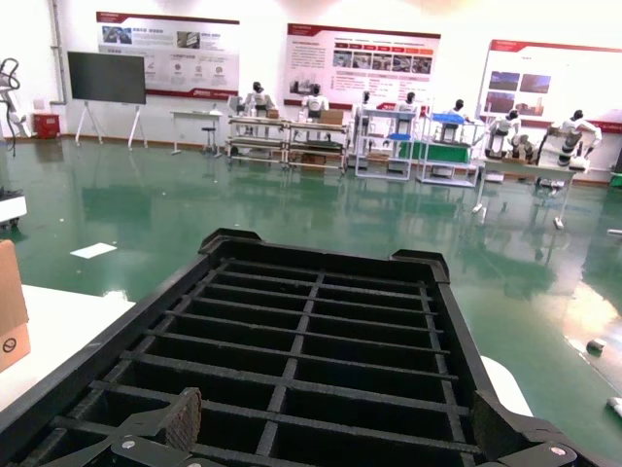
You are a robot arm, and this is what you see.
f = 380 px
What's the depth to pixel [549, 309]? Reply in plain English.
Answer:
The range from the camera to pixel [549, 309] is 2.443 metres.
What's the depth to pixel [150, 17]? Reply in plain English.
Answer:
The range from the camera to pixel [150, 17] is 6.691 metres.
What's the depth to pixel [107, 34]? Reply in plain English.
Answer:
The range from the camera to pixel [107, 34] is 6.792 metres.
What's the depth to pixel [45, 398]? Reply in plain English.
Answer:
The range from the camera to pixel [45, 398] is 0.257 metres.
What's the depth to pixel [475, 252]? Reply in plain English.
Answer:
The range from the camera to pixel [475, 252] is 3.466 metres.
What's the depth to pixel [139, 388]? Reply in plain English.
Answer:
The range from the camera to pixel [139, 388] is 0.304 metres.
